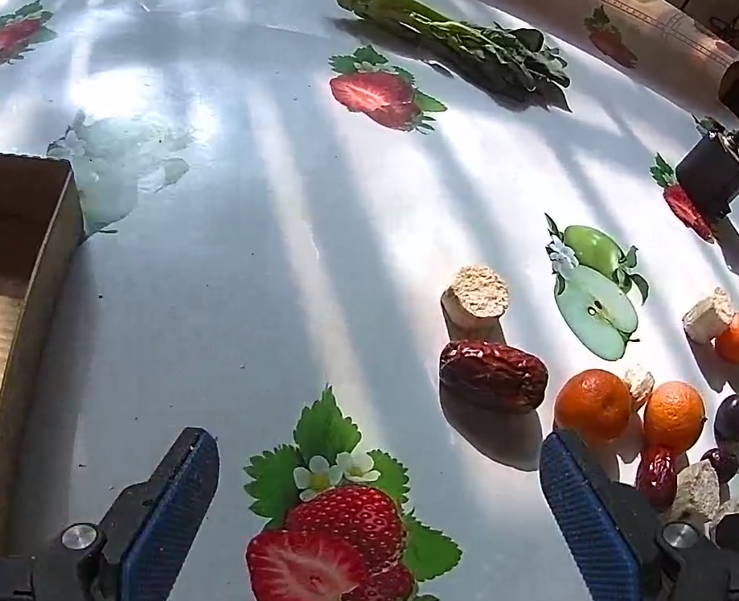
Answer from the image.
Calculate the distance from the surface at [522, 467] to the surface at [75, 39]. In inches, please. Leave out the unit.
14.0

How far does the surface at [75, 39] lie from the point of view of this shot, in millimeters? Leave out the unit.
249

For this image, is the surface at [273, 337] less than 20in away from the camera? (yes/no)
Yes.

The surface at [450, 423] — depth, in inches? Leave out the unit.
7.5

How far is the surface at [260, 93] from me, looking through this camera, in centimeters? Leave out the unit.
26.0

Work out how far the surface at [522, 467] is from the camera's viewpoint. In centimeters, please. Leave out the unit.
18.8

